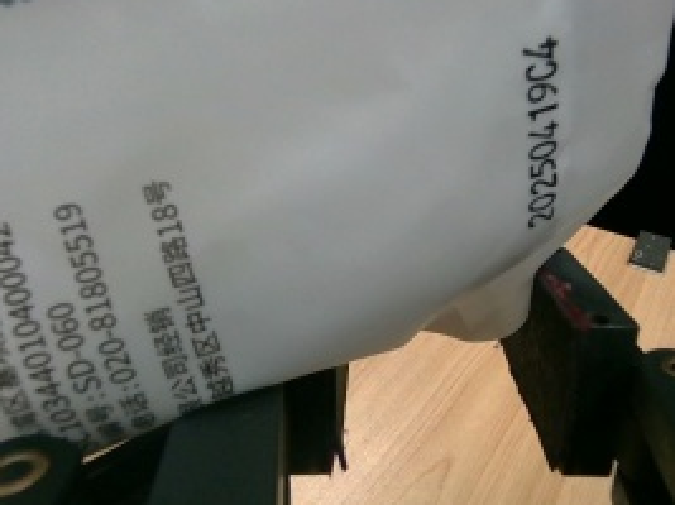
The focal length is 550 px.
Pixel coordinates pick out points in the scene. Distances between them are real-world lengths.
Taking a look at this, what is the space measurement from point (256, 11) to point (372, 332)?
0.037 metres

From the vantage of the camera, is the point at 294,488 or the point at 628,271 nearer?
the point at 294,488

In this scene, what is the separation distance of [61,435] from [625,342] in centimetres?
6.9

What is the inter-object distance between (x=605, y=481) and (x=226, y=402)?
195mm

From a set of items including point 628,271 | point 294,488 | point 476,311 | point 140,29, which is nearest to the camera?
point 140,29

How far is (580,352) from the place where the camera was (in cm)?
6.9

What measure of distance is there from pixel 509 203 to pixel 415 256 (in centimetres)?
1.3

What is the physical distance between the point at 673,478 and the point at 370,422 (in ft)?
0.594

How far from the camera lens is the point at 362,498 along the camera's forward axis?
0.659 feet

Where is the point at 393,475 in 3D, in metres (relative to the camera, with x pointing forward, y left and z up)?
(0.209, -0.022, -0.085)

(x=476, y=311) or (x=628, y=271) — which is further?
(x=628, y=271)

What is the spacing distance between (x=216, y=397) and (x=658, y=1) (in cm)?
6.8

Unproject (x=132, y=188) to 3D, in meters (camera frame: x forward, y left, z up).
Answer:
(0.056, 0.020, 0.006)

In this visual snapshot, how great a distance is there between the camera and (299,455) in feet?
0.250

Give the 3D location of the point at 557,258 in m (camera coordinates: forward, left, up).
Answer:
(0.085, -0.035, -0.001)

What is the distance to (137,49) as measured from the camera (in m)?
0.053

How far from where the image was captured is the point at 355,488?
8.04 inches

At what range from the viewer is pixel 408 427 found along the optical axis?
227 mm

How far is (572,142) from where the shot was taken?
2.40 inches

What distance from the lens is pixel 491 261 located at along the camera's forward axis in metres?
0.065

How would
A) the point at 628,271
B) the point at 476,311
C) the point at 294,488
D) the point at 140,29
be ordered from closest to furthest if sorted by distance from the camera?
the point at 140,29 < the point at 476,311 < the point at 294,488 < the point at 628,271

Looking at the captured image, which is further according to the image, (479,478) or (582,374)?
(479,478)

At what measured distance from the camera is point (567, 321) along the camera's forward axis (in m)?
0.071
